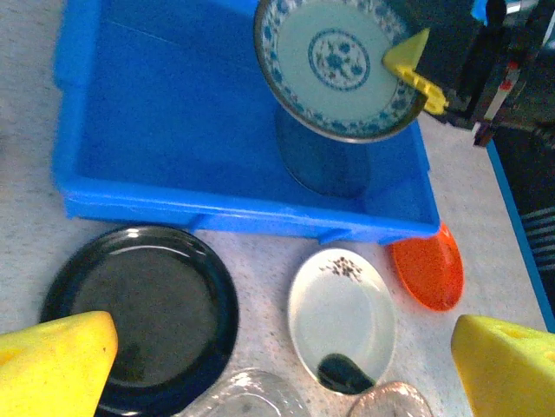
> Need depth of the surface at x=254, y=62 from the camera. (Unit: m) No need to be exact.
0.42 m
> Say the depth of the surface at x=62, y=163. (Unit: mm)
195 mm
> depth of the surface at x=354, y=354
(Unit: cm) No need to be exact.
37 cm
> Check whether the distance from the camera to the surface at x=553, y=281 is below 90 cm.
Yes
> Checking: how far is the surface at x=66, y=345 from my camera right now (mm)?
74 mm
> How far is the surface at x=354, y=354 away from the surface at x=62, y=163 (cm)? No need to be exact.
33 cm
